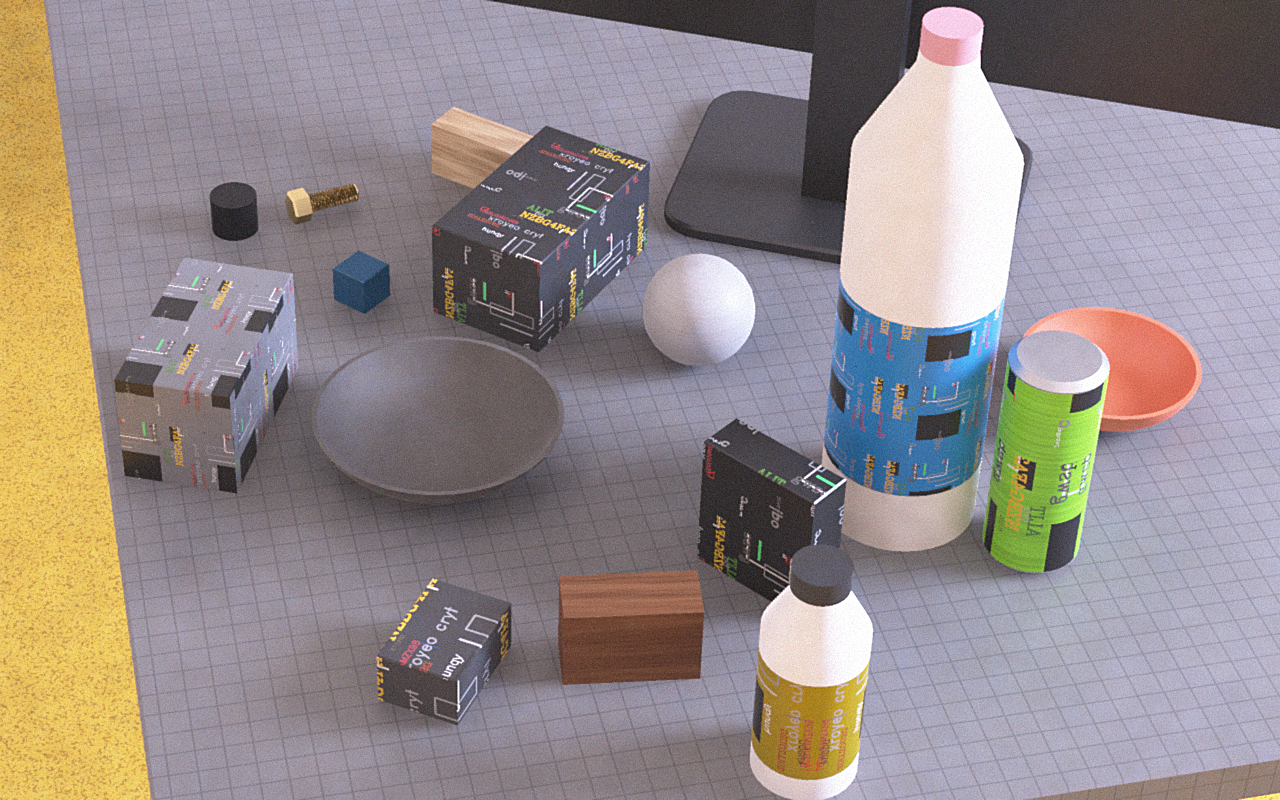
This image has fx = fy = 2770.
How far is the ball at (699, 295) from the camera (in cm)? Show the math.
True span: about 6.5 cm
Opposite edges: (699, 254), (699, 365)
Span in the image = 365 - 254 = 111 px
Depth = focal length * true span / span in the image = 2770 * 6.5 / 111 = 162.2 cm
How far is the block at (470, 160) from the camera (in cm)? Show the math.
True span: about 4.4 cm
Opposite edges: (462, 183), (486, 119)
Span in the image = sqrt((486 - 462)^2 + (183 - 119)^2) = 68 px
Depth = focal length * true span / span in the image = 2770 * 4.4 / 68 = 179.2 cm
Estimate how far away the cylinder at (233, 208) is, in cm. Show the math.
True span: about 3.7 cm
Opposite edges: (232, 182), (235, 240)
Span in the image = sqrt((235 - 232)^2 + (240 - 182)^2) = 58 px
Depth = focal length * true span / span in the image = 2770 * 3.7 / 58 = 176.7 cm
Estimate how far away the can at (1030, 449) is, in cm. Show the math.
True span: about 5.2 cm
Opposite edges: (995, 443), (1093, 460)
Span in the image = sqrt((1093 - 995)^2 + (460 - 443)^2) = 99 px
Depth = focal length * true span / span in the image = 2770 * 5.2 / 99 = 145.5 cm
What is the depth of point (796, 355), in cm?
166.8
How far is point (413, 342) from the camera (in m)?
1.615
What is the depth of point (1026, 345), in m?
1.461
